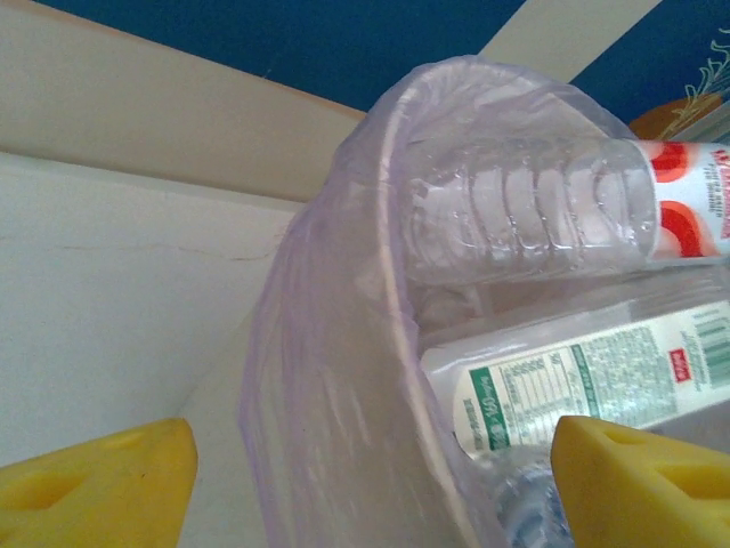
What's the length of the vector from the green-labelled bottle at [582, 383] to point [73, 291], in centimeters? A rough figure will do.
approximately 34 cm
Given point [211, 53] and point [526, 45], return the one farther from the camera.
point [526, 45]
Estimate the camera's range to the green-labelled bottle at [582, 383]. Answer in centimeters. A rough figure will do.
approximately 16 cm
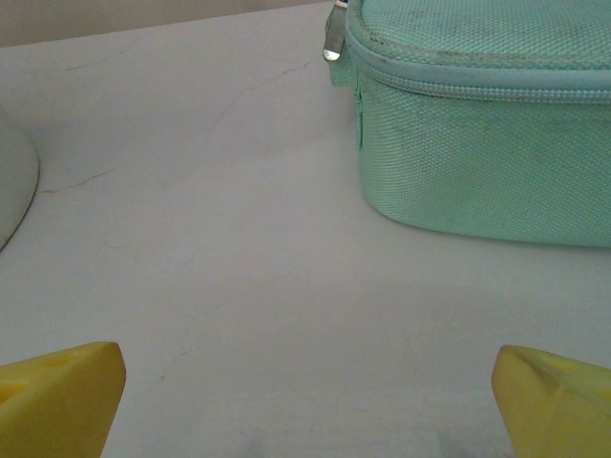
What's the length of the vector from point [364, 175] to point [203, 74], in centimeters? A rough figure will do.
approximately 19 cm
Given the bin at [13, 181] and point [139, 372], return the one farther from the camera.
the bin at [13, 181]
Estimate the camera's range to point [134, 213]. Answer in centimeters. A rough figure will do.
approximately 22 cm
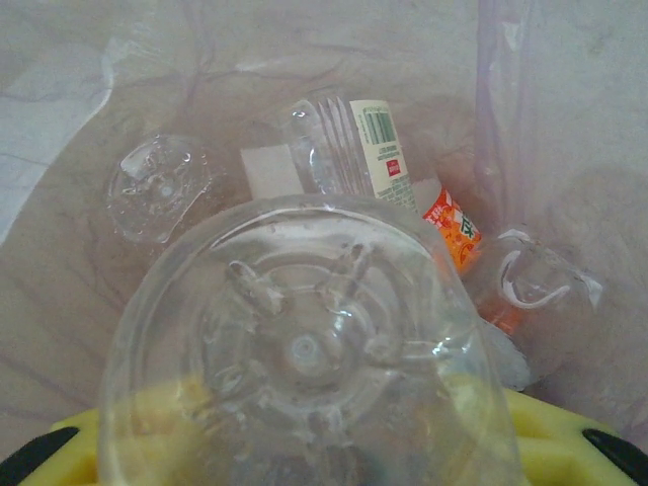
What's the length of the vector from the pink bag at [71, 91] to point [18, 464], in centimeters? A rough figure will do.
approximately 14 cm
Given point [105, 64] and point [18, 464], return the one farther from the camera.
point [105, 64]
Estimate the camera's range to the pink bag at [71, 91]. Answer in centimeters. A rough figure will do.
approximately 15 cm
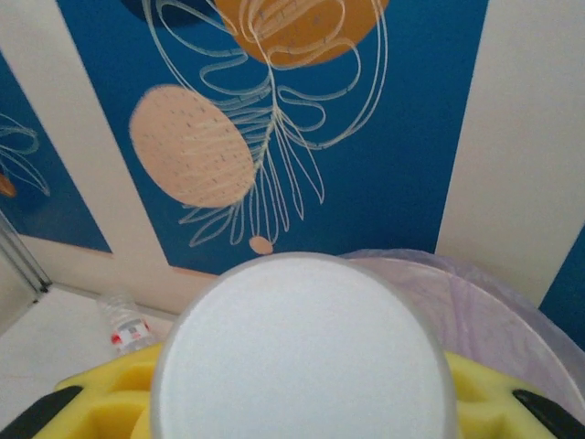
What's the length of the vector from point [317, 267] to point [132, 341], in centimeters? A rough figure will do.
approximately 61 cm
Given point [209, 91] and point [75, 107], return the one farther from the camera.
point [75, 107]
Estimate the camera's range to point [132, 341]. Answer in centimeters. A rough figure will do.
approximately 59 cm
